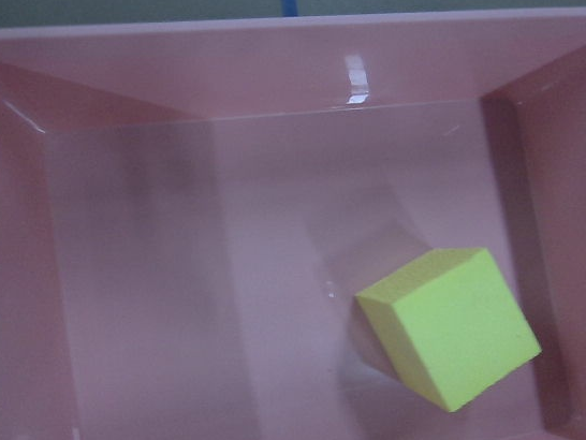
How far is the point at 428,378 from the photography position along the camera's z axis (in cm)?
25.4

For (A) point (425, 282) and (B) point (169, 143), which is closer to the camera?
(A) point (425, 282)

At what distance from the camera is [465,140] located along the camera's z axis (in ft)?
1.086

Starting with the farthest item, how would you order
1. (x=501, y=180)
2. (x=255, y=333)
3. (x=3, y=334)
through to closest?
1. (x=501, y=180)
2. (x=255, y=333)
3. (x=3, y=334)

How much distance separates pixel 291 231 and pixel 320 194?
0.029 meters

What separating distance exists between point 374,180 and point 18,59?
0.203 metres

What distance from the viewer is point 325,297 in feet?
0.999

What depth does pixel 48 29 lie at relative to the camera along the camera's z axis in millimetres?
193

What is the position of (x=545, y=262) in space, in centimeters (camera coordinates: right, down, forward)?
(17.0, 2.8, 33.4)

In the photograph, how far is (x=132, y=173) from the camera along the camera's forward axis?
0.952ft

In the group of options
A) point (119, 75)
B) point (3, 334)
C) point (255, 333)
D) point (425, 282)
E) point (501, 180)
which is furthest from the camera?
point (501, 180)

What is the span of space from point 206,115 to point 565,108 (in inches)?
8.55

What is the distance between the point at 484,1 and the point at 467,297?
217 millimetres

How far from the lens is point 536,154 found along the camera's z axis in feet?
1.083

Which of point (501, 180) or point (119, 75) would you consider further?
point (501, 180)

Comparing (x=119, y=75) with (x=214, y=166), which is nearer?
(x=119, y=75)

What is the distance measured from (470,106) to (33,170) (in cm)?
27.1

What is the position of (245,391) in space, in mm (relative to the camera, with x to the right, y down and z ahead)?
(-28, 100, 291)

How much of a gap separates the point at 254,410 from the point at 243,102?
0.179 metres

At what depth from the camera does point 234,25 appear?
0.674 ft

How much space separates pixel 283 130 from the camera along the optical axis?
0.309 metres

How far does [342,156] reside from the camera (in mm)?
314

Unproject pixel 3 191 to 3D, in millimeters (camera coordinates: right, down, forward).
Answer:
(-132, -13, 228)
